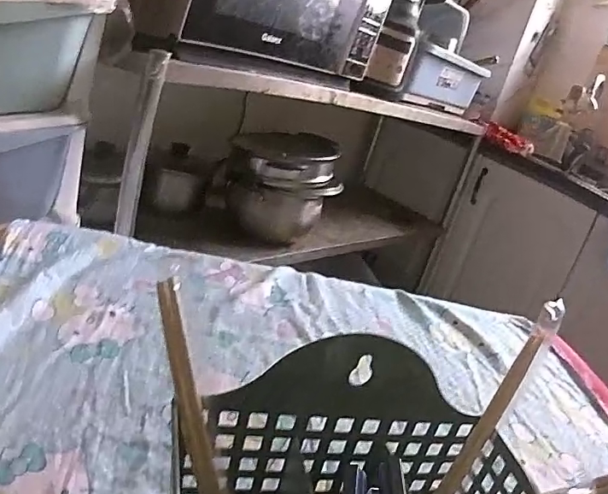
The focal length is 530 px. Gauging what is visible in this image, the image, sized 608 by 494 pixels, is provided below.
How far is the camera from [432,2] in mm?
1122

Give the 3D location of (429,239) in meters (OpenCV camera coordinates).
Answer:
(0.396, -0.029, 1.644)

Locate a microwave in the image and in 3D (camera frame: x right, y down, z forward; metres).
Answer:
(279,2), at (-0.048, -0.404, 0.802)

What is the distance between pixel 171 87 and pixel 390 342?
1.03m

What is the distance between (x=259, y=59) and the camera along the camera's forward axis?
0.84 m

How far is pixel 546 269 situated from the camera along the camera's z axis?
147.3 cm

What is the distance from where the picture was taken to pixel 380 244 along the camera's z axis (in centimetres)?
136.3

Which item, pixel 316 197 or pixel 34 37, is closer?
pixel 34 37

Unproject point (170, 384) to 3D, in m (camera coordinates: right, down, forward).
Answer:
(-0.110, 0.107, 0.409)

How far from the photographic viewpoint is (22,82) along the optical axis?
0.58 metres

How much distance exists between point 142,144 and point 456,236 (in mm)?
1185

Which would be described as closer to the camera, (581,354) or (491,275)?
(581,354)

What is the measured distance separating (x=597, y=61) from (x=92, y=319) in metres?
2.00

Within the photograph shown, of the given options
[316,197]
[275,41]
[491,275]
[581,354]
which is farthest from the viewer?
[491,275]

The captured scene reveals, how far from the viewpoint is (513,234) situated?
1.53 metres

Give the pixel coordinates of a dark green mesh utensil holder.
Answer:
(339, 430)

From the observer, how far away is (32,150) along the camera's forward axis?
2.045 ft

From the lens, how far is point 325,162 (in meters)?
1.07

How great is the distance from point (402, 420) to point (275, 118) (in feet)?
4.10
